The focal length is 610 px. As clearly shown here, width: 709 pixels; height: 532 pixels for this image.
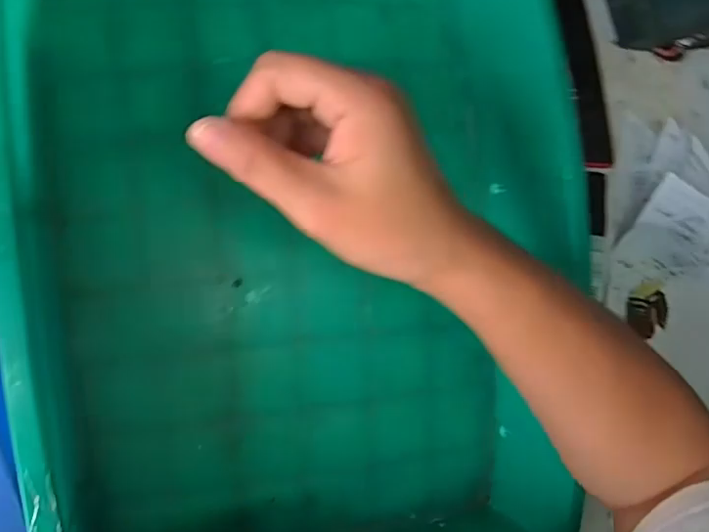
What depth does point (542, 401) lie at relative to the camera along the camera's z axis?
27.4 cm

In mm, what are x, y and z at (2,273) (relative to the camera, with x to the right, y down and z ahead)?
(-134, 0, 205)

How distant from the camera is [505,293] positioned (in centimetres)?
24.4

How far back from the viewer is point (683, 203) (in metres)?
0.387

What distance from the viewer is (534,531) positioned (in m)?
0.334

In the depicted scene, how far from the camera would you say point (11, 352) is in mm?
206

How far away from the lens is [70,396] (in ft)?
0.939

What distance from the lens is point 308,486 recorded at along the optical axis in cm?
33.2

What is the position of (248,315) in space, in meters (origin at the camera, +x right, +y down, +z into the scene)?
(-0.056, 0.026, 0.317)

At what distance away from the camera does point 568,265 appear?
1.013 ft

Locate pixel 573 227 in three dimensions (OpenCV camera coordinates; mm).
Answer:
(117, -22, 306)

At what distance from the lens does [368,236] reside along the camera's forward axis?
231 millimetres
